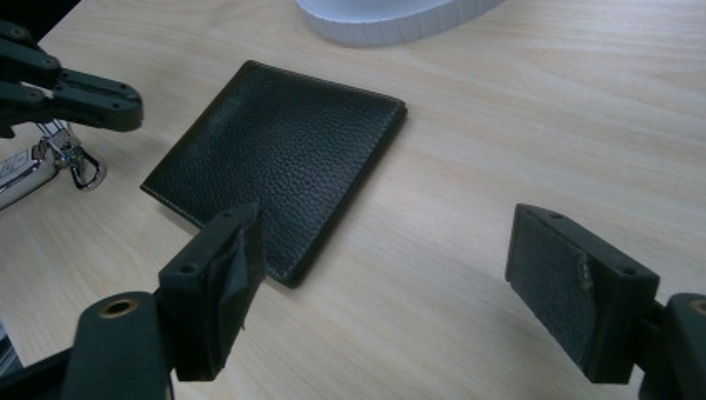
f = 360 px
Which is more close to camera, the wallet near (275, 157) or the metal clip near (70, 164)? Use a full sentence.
For the wallet near (275, 157) versus the metal clip near (70, 164), closer to the camera is the wallet.
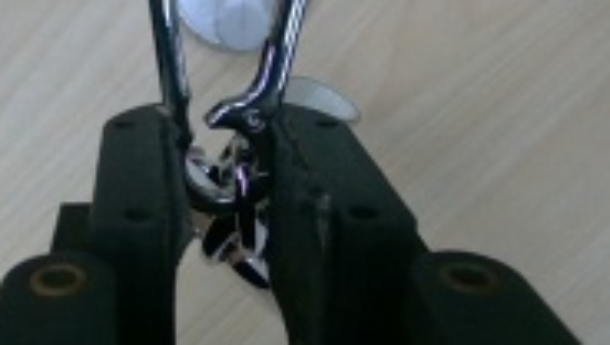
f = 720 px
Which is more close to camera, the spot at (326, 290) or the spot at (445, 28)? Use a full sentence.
For the spot at (326, 290) versus the spot at (445, 28), closer to the camera is the spot at (326, 290).
